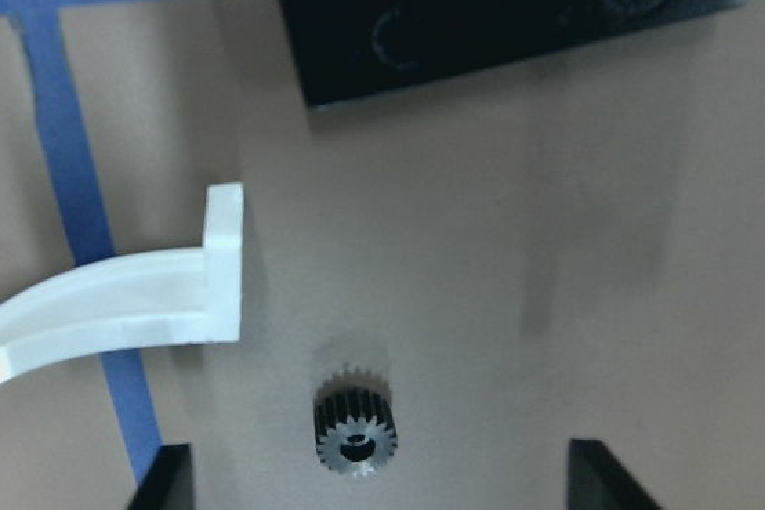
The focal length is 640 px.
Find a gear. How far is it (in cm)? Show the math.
Pixel: (352, 419)
Endpoints: (353, 387), (358, 475)
Apparent size = sqrt((358 - 353)^2 + (475 - 387)^2) = 88 px
True size: about 2.3 cm
Distance from the camera = focal length * true size / apparent size = 640 * 2.3 / 88 = 16.7 cm
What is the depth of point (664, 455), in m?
0.19
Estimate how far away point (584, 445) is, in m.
0.14
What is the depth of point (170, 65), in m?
0.13
